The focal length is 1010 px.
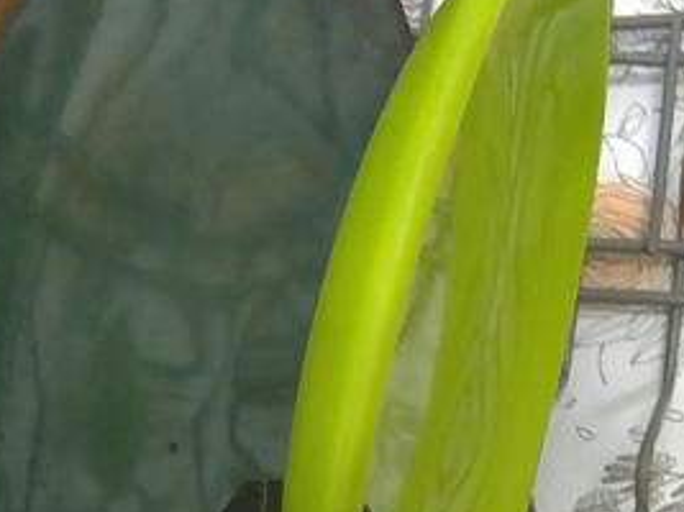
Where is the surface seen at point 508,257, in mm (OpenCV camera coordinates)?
(34, 1, 209)

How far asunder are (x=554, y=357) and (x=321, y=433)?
0.13 metres

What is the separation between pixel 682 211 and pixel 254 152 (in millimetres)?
149

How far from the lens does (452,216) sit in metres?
0.19

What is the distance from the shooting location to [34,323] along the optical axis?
0.14 metres

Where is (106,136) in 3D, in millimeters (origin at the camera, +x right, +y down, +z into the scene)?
(-34, -17, 148)

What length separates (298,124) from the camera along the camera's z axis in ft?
0.67

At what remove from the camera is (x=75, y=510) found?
0.15 meters

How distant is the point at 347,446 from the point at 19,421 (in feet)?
0.17

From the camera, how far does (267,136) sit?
0.19 m

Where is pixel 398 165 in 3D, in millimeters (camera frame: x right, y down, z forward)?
(6, -9, 107)

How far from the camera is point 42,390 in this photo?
0.452ft

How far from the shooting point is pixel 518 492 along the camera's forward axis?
8.52 inches

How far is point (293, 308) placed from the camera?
207mm

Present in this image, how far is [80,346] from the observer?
147 mm
